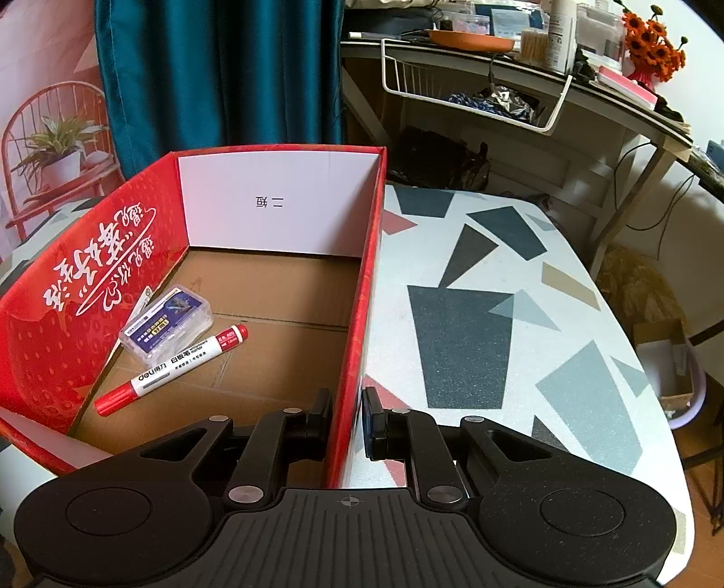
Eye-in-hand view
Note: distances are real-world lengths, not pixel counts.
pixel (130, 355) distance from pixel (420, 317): 25.9 cm
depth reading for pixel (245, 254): 36.0 cm
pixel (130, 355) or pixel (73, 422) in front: pixel (73, 422)
